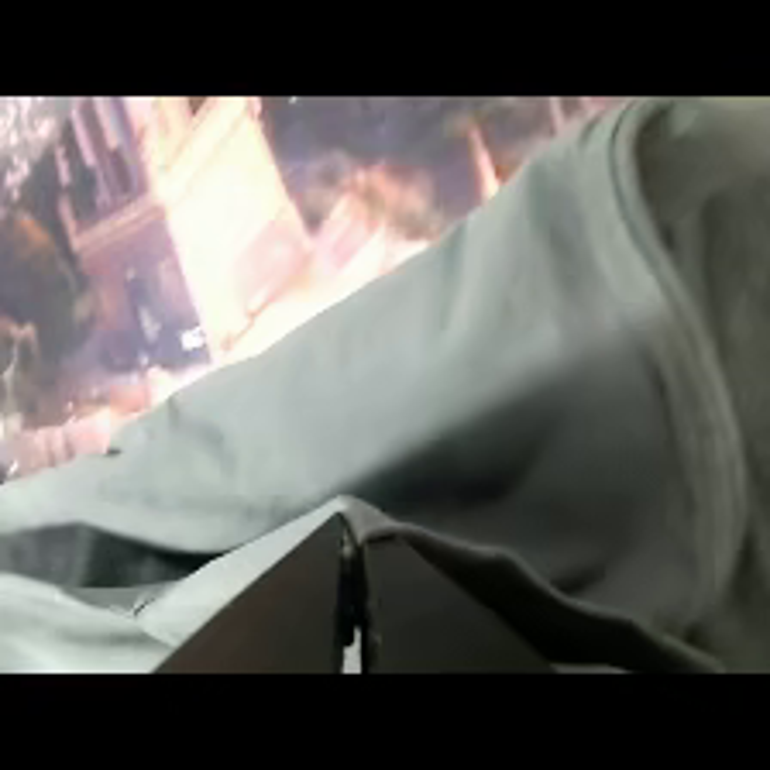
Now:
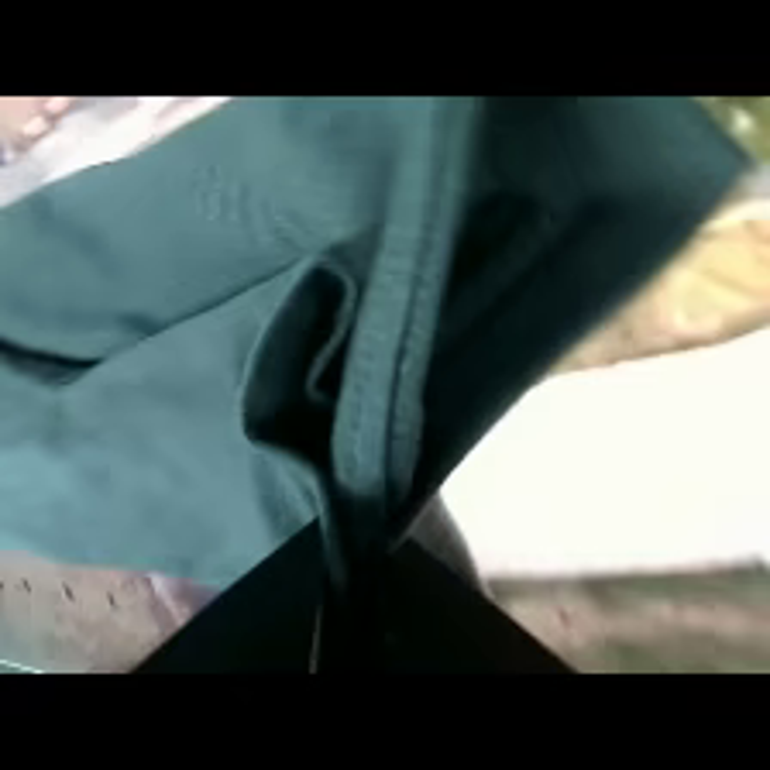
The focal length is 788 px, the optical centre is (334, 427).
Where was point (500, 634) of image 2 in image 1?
on the gripper
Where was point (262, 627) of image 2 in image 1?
on the gripper
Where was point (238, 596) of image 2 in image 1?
on the gripper
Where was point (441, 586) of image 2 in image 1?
on the gripper
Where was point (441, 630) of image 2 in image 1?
on the gripper
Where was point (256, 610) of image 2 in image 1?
on the gripper
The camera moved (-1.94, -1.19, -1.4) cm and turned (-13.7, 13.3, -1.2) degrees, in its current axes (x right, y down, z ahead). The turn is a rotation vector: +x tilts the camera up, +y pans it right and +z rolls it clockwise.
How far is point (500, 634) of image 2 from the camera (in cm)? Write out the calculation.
In image 1: it moves with the camera, so can't triangulate
Depth by eye ≈ 13.4 cm
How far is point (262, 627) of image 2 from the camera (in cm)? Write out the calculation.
In image 1: it moves with the camera, so can't triangulate
Depth by eye ≈ 13.3 cm
